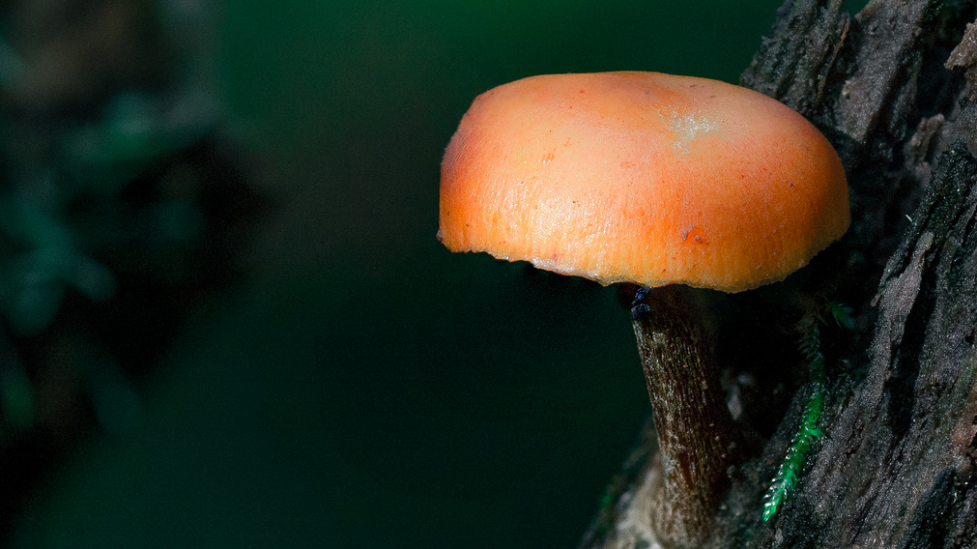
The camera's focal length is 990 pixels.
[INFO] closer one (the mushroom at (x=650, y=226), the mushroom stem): The mushroom.
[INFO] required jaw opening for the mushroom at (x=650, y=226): 3.4 centimetres.
